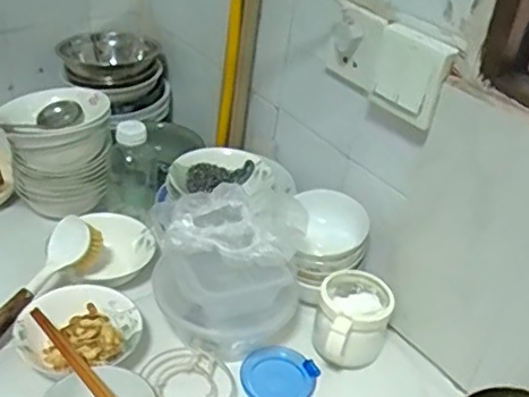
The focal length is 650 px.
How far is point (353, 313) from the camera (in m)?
0.717
